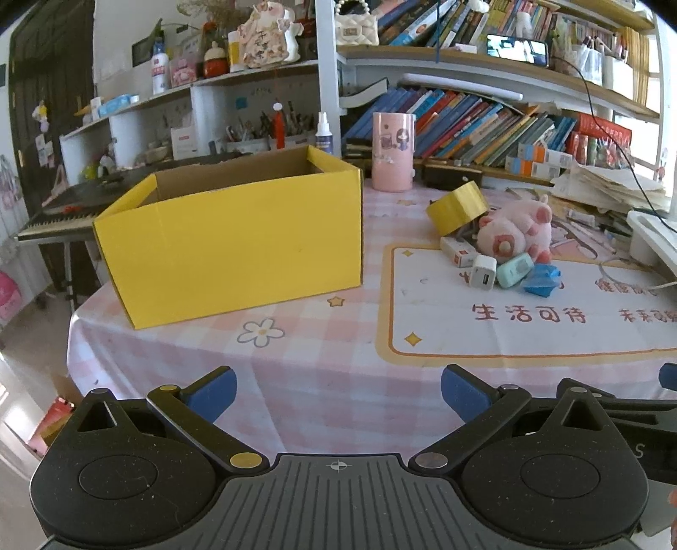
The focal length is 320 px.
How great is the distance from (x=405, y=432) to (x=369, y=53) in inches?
30.12

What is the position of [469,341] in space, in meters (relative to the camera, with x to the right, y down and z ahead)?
(0.106, 0.041, 0.244)

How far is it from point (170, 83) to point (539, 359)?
1106mm

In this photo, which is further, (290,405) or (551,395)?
(290,405)

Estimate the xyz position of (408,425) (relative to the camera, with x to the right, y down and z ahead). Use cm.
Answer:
(5.5, 10.9, 23.6)

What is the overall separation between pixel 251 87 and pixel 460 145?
27.97 inches

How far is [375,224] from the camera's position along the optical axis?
0.457 metres

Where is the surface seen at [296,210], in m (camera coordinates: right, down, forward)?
(-0.036, -0.067, 0.253)

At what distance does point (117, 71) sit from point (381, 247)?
1433 millimetres

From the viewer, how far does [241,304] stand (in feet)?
0.937

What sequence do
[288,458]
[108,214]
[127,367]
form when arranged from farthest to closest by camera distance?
[127,367] > [108,214] > [288,458]

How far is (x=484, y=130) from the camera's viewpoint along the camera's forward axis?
666 millimetres

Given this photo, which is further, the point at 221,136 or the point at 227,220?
the point at 221,136

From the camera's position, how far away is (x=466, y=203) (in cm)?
35.1

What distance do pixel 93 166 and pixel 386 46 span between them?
3.854 ft

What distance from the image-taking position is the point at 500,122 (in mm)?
642

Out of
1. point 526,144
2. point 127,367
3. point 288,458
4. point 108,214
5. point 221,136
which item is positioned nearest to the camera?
point 288,458

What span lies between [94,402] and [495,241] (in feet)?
1.227

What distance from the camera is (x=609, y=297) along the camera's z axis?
11.10 inches

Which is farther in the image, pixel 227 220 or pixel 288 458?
pixel 227 220

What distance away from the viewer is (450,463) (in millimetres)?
57

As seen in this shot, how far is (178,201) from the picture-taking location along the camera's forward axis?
0.712 feet

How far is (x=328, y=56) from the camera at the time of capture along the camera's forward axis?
56.3cm
